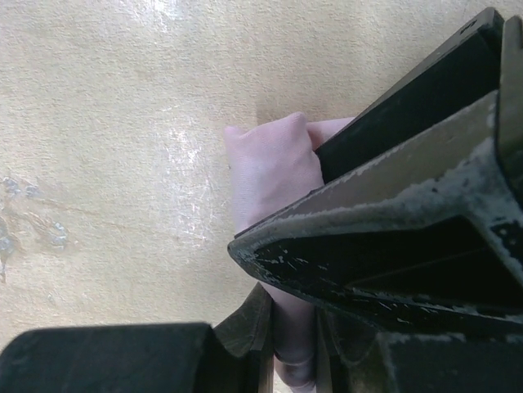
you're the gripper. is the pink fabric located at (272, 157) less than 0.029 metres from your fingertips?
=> no
